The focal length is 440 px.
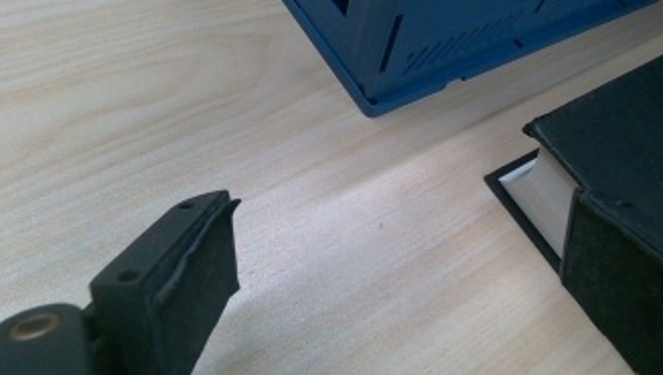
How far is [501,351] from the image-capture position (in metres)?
0.136

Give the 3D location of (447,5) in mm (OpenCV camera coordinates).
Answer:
(38, -60, 142)

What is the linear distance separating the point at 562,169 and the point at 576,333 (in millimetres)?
57

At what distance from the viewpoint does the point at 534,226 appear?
155 mm

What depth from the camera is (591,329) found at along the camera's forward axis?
0.143 meters

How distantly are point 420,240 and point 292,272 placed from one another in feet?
0.148

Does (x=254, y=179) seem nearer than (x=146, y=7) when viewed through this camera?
Yes

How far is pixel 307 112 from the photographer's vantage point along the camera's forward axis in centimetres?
16.9

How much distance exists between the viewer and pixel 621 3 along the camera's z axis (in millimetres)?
224

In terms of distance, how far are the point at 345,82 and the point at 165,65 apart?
69mm

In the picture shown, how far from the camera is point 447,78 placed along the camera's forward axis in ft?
0.592

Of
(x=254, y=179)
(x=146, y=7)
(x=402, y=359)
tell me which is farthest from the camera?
(x=146, y=7)

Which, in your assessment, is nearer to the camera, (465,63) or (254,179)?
(254,179)

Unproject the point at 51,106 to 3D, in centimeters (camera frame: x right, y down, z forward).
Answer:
(-9.6, -2.8, 15.6)

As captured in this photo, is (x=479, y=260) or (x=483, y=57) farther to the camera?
(x=483, y=57)

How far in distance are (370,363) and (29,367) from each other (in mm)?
94

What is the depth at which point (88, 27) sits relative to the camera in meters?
0.174

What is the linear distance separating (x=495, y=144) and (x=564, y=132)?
42mm

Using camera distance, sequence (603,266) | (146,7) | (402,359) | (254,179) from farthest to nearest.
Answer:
(146,7) > (254,179) > (402,359) > (603,266)

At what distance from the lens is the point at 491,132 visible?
0.178 meters

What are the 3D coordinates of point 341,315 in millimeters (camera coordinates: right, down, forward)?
(3, 39, 135)

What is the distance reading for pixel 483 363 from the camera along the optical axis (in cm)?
13.4

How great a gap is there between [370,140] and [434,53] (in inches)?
1.63
